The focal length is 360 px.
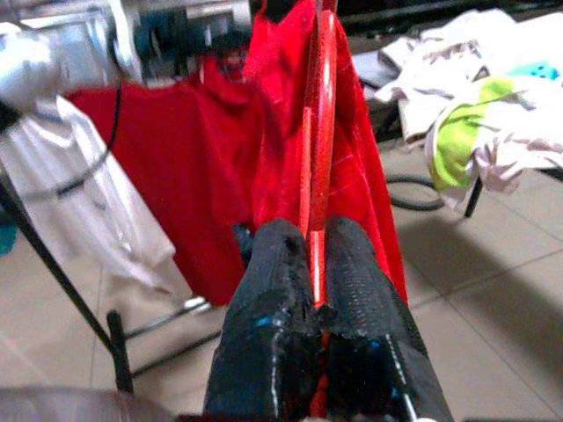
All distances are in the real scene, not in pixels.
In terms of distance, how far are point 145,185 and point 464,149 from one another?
60.9cm

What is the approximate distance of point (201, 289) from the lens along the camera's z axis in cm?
97.6

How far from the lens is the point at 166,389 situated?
0.940m

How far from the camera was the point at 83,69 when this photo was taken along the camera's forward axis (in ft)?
1.042

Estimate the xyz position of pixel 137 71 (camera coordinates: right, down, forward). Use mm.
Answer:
(-128, -120, 308)

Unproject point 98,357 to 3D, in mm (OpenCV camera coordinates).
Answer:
(-553, 456, 1051)

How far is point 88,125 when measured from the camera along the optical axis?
0.614 m

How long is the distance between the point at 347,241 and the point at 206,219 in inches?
30.46

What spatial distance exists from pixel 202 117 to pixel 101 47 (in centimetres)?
38.1

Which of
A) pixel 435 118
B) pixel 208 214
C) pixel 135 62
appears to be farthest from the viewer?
pixel 208 214

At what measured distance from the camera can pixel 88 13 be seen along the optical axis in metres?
0.305

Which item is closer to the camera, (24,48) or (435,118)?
(24,48)

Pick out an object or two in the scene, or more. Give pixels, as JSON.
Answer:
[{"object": "red bar", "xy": [319, 133]}]

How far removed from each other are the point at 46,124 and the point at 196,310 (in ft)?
2.413

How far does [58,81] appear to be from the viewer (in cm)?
32.1

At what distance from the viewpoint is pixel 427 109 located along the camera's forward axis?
2.059 feet

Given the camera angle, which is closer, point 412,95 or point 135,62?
point 135,62

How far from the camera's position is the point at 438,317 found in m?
1.018
